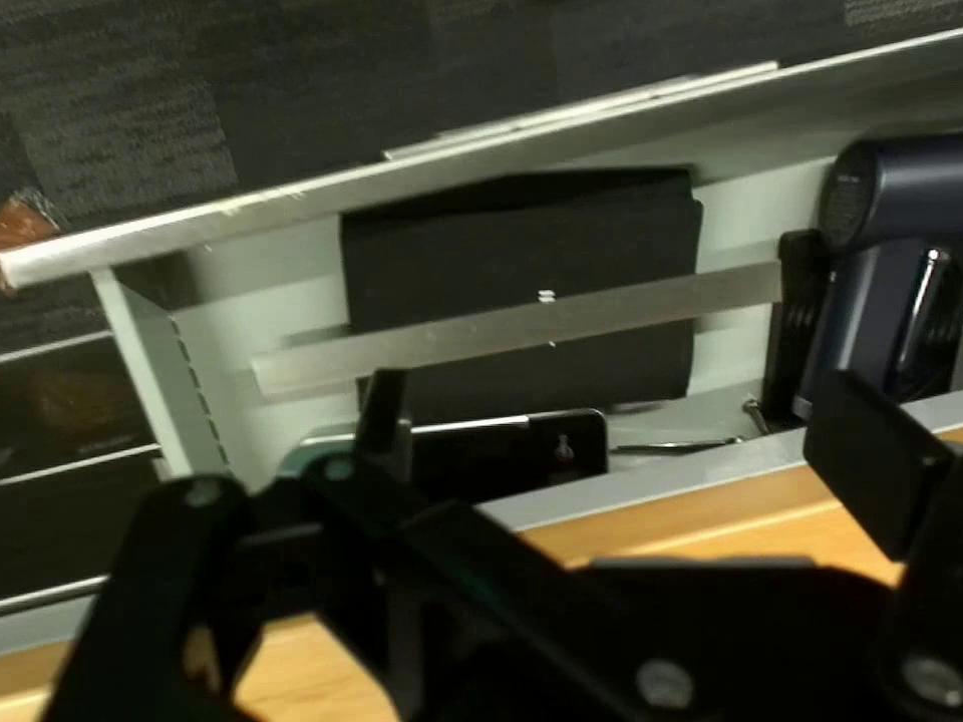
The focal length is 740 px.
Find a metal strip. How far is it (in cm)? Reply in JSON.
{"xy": [456, 342], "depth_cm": 46.8}
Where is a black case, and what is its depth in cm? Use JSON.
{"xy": [527, 250], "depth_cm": 45.7}
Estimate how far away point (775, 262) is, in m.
0.49
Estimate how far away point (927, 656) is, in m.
0.07
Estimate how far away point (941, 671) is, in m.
0.07
